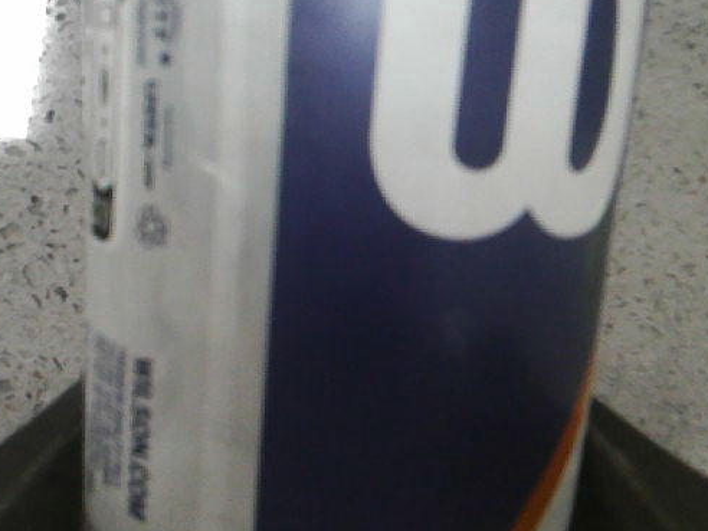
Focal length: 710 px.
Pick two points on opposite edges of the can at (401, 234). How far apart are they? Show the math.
Actual size ≈ 5.7 cm
Edge pixels: (89, 234), (607, 234)
Size in the image = 607 - 89 = 518 px
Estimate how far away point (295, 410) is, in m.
0.068
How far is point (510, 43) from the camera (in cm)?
6.8
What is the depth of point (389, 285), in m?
0.067
